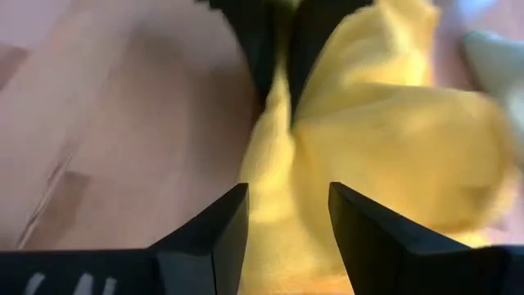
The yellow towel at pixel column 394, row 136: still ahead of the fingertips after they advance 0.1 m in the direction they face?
No.
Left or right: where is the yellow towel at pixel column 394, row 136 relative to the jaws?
Right, judging by the image.
